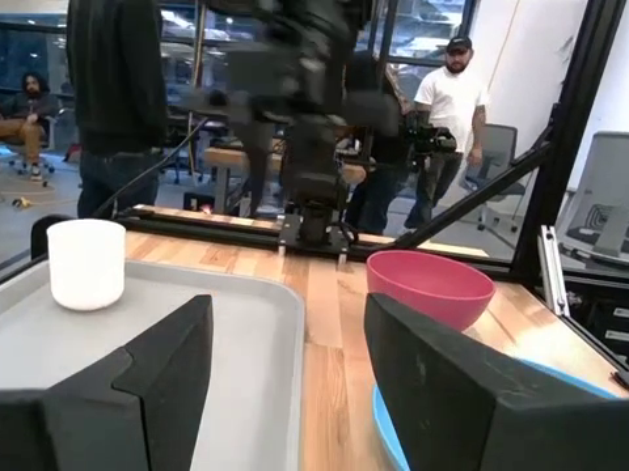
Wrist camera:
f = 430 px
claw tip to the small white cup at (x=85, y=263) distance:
16.7 in
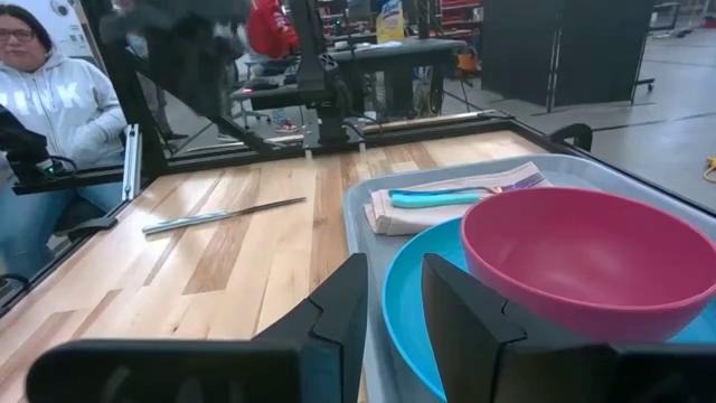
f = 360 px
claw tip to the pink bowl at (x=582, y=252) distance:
10.3 in
